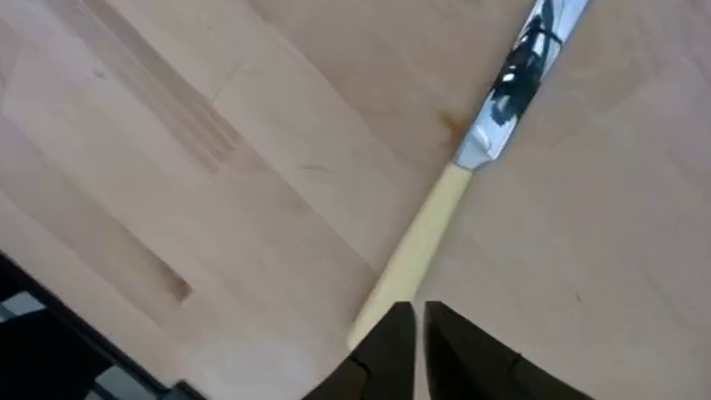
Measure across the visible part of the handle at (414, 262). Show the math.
Physical size ≈ 1.7 cm
Edges: (395, 251), (427, 270)
Size in the image = √((427 − 395)² + (270 − 251)²) = 37 px
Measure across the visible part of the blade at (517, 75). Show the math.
Physical size ≈ 1.5 cm
Edges: (502, 67), (538, 87)
Size in the image = √((538 − 502)² + (87 − 67)²) = 41 px
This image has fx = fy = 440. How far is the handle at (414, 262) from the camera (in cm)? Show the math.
Distance from the camera = focal length × physical size / size in the image = 440 × 1.7 / 37 = 20.2 cm
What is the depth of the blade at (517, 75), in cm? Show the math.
Distance from the camera = focal length × physical size / size in the image = 440 × 1.5 / 41 = 16.1 cm
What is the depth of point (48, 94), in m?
0.209
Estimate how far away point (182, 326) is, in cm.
26.9
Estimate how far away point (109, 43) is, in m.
0.189
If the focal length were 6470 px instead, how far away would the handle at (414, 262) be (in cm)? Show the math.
Distance from the camera = focal length × physical size / size in the image = 6470 × 1.7 / 37 = 297.3 cm
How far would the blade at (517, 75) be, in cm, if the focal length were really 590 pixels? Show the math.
Distance from the camera = focal length × physical size / size in the image = 590 × 1.5 / 41 = 21.6 cm
